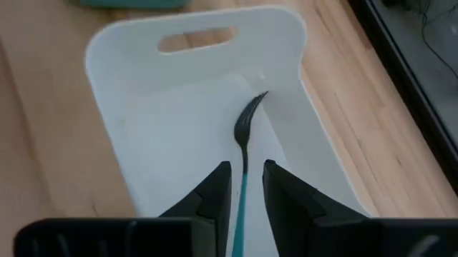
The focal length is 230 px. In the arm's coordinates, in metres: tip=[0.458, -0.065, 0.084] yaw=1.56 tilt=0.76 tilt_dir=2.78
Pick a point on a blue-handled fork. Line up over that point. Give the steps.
Blue-handled fork: at (243, 135)
Going straight down, the gripper lands at: (206, 187)
Gap right in the image ~ 0.031 m
Gap up in the image ~ 0.045 m
Image right, in the arm's axes = (cos(yaw), sin(yaw)) = (cos(1.56), sin(1.56)) = (0.011, 1.000)
Image up, in the arm's axes = (-sin(yaw), cos(yaw)) = (-1.000, 0.011)
Move = gap right * image right + gap up * image up = 0.031 * (0.011, 1.000) + 0.045 * (-1.000, 0.011) = (-0.045, 0.031) m
Goal = tip + move = (0.458, -0.065) + (-0.045, 0.031) = (0.413, -0.034) m
Distance to move = sqrt((-0.045)**2 + 0.031**2) = 0.055 m
Lined up before moving (within 0.02 m)? 0.055 >= 0.02, so no
